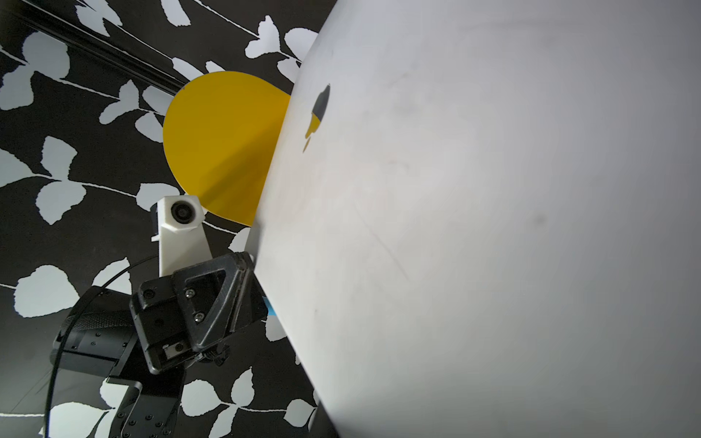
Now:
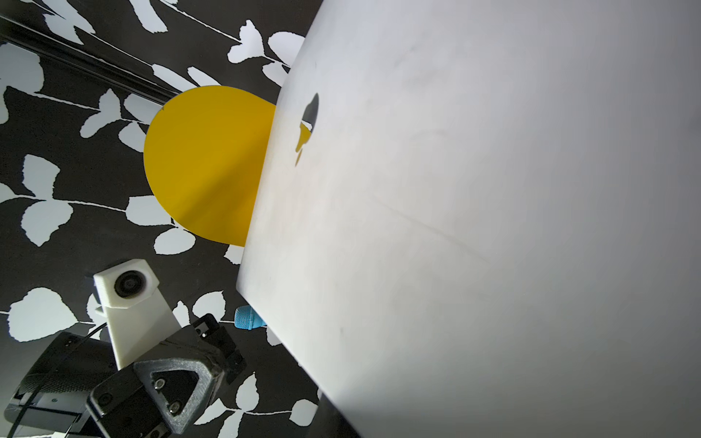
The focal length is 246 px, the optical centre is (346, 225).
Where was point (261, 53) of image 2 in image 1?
[277, 48]
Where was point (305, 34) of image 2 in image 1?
[318, 30]
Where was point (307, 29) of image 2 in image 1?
[320, 26]
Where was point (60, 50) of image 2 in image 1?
[87, 40]
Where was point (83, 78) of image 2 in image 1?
[106, 68]
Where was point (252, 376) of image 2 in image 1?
[249, 370]
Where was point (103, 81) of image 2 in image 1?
[124, 72]
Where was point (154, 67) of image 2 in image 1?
[174, 60]
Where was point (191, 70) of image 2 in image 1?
[209, 64]
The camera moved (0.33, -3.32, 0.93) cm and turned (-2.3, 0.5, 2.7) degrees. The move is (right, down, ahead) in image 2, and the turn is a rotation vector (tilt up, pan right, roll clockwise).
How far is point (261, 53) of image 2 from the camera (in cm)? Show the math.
In image 1: (277, 48)
Lens distortion: small, but non-square pixels can throw off triangulation
Estimated depth ≈ 41.3 cm
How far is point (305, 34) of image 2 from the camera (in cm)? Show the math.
In image 1: (318, 30)
Lens distortion: small, but non-square pixels can throw off triangulation
Estimated depth ≈ 35.9 cm
